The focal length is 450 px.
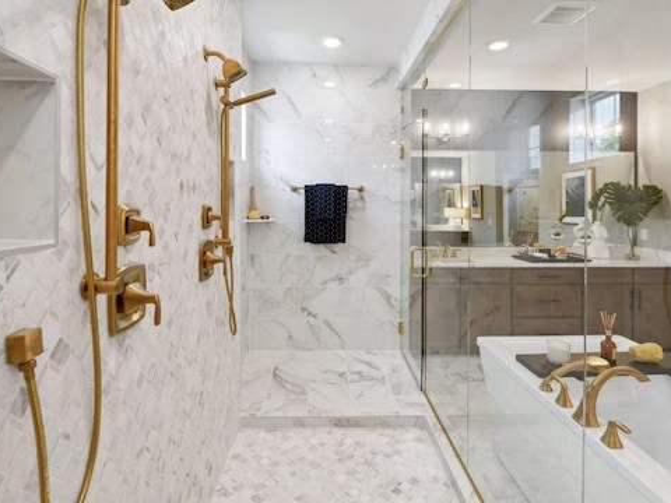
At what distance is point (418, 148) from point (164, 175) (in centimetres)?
218

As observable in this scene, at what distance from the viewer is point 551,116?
135 centimetres

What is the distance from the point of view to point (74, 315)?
882 millimetres

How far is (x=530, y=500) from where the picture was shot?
1558mm

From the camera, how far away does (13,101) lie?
738 mm

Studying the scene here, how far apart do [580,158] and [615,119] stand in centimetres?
14

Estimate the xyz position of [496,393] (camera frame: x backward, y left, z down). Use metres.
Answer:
(-1.87, -0.67, 0.59)

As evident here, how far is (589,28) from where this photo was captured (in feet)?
3.88

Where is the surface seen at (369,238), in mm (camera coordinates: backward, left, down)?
(-3881, -296, -115)

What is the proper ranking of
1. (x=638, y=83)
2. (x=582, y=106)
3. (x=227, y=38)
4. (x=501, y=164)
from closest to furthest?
(x=638, y=83)
(x=582, y=106)
(x=501, y=164)
(x=227, y=38)

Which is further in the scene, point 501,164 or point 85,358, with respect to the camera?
point 501,164

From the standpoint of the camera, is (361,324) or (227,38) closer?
(227,38)

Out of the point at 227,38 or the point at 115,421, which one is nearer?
the point at 115,421

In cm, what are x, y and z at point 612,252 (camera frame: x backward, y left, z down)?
(-114, -70, 0)

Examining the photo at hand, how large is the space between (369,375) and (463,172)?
69.3 inches

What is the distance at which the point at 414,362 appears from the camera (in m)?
3.36

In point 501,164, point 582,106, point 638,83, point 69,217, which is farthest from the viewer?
point 501,164

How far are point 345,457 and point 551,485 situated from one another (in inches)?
46.8

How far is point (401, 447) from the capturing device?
2.49 metres

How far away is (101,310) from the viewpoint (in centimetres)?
100

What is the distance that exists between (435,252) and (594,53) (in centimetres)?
169

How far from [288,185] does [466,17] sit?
203 centimetres

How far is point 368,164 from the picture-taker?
12.6ft
